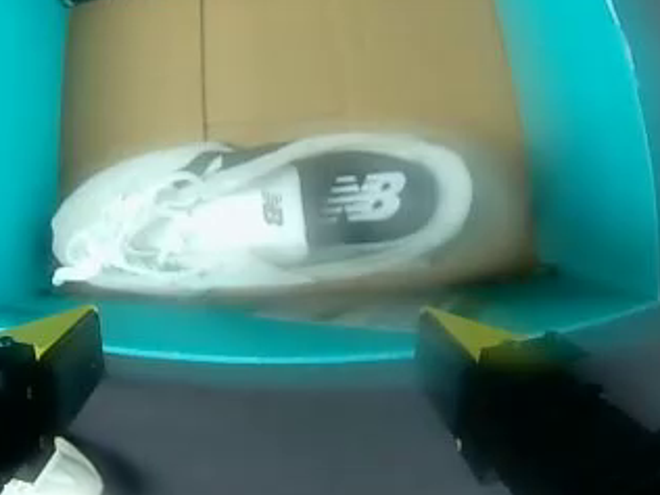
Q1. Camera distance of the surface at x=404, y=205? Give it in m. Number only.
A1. 0.218

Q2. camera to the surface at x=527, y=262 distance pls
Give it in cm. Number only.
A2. 32.6

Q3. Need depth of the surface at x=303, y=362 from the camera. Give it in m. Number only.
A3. 0.181

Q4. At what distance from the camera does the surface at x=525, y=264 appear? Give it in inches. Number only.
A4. 12.8

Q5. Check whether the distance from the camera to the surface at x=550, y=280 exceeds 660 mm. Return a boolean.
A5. false

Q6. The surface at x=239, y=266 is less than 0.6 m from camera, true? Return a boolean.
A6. true

